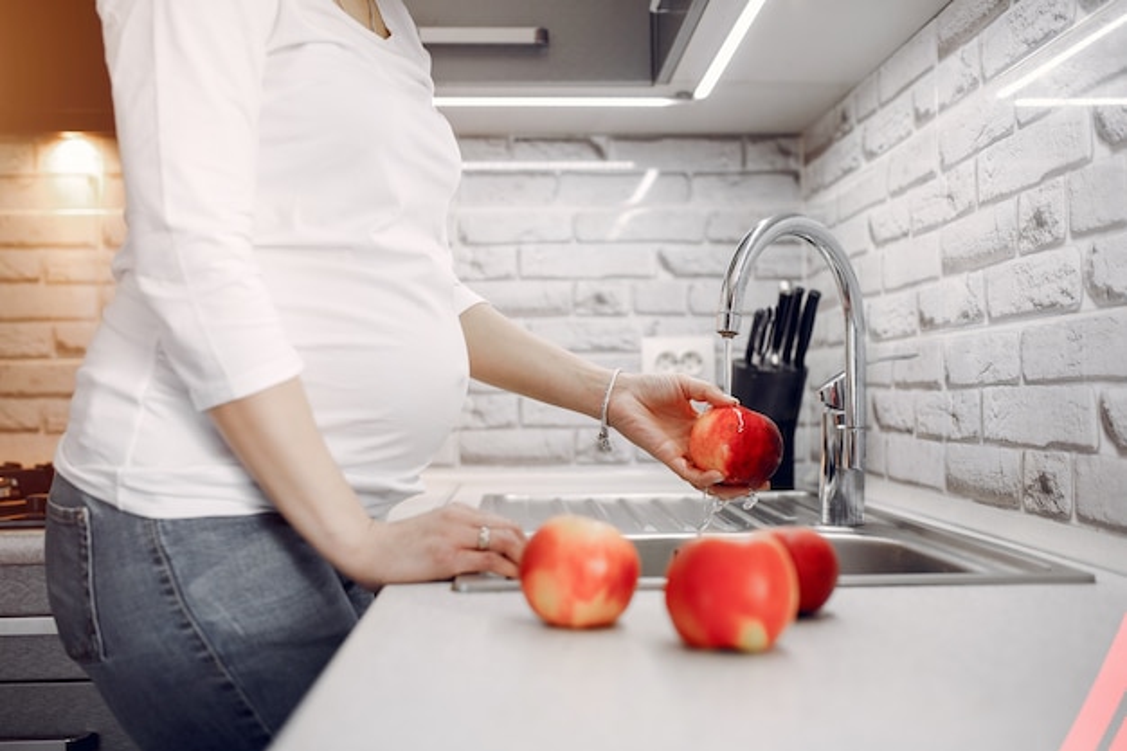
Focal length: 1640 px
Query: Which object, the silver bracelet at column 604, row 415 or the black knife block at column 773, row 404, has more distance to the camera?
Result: black knife block
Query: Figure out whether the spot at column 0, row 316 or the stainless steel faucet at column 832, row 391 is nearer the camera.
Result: stainless steel faucet at column 832, row 391
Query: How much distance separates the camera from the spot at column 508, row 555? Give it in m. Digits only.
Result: 1.01
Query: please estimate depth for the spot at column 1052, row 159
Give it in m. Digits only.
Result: 1.23
